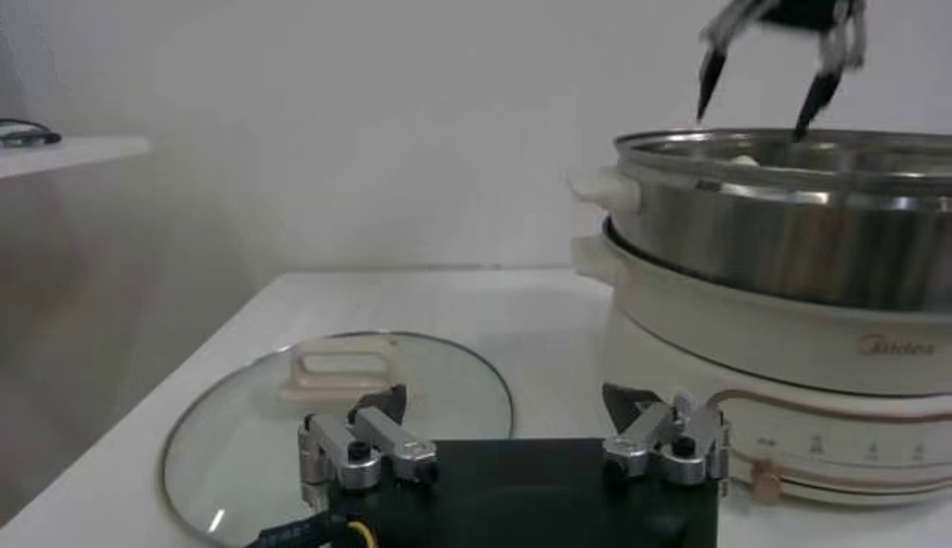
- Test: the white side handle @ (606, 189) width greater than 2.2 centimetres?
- yes
